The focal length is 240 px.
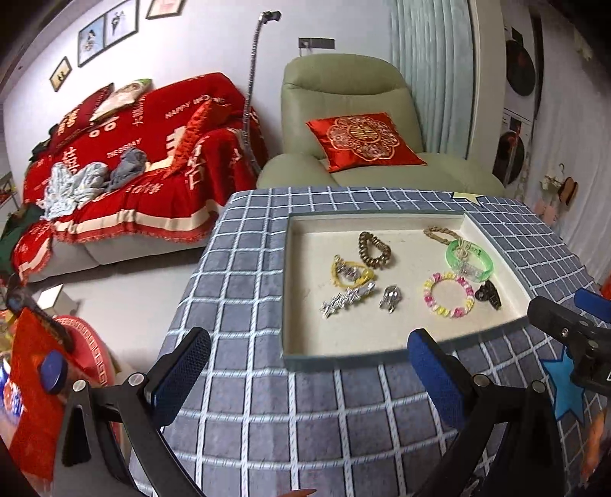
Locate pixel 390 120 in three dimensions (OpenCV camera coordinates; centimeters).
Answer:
(41.2, -70.8, 97.8)

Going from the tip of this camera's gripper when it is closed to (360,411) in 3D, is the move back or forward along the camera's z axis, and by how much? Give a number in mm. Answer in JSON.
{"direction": "forward", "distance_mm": 27}

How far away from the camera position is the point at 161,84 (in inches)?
42.50

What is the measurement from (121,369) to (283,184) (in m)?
0.688

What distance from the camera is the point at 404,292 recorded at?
24.4cm

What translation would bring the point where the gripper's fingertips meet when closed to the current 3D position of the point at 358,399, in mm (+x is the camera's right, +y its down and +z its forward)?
(41, 77, 35)

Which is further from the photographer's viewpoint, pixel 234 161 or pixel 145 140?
pixel 145 140

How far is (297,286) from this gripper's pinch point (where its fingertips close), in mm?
129

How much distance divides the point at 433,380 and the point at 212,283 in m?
0.252

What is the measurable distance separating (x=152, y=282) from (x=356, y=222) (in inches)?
45.33

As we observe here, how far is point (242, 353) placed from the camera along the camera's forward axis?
0.204 meters

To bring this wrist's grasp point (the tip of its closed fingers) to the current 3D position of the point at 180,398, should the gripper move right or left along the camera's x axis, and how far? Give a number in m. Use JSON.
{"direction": "left", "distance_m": 0.050}

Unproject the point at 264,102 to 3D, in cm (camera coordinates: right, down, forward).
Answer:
(-29.7, -107.8, 131.5)

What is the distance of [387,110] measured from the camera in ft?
3.355

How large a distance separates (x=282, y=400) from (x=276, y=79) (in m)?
1.725

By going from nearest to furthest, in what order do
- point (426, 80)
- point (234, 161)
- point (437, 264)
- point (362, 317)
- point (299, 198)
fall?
1. point (362, 317)
2. point (437, 264)
3. point (299, 198)
4. point (234, 161)
5. point (426, 80)

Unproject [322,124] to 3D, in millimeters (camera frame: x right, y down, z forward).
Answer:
(63, -624, 946)

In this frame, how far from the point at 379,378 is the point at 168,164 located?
54.17 inches

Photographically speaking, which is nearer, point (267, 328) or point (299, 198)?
point (267, 328)

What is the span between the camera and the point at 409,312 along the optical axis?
22.4 cm

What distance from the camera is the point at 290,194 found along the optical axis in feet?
1.465

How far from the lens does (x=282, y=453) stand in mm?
133

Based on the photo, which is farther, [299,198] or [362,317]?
[299,198]

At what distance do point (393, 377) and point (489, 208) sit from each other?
1.528ft

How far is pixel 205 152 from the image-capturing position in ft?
2.346

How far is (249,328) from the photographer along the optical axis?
22.6 centimetres

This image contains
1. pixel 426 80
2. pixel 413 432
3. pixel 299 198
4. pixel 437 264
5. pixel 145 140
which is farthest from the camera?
pixel 145 140
